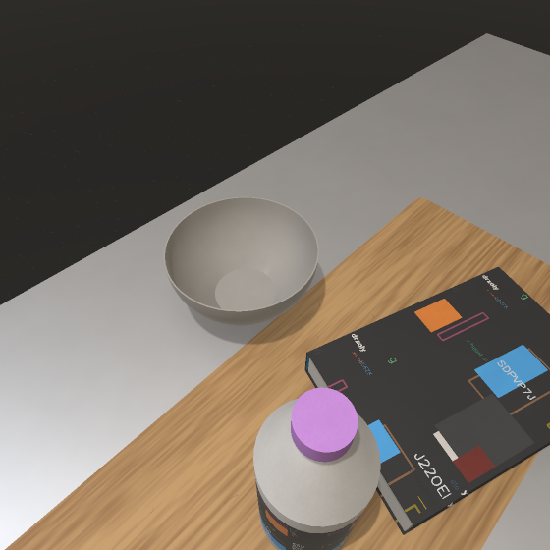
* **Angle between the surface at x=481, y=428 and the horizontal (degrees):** 0
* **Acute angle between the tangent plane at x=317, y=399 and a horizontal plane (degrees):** 0
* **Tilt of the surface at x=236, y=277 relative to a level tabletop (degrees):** 0
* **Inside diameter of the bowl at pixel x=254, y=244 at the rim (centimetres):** 13.6
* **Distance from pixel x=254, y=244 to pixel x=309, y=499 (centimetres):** 29.6
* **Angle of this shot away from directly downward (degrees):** 40
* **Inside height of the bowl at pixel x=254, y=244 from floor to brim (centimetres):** 6.4
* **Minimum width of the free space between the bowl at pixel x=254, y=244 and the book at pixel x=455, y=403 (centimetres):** 3.9
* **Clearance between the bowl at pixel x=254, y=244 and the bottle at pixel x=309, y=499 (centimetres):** 10.1
